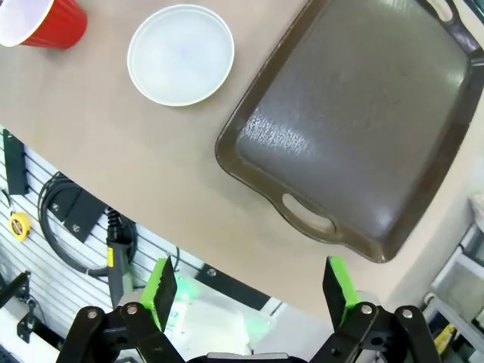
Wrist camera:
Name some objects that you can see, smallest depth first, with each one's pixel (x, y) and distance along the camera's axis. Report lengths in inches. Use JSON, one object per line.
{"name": "white plastic lid", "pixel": [181, 54], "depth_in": 11.6}
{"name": "brown plastic tray", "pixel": [356, 119], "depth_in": 12.4}
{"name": "yellow tape roll", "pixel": [19, 224], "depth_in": 18.6}

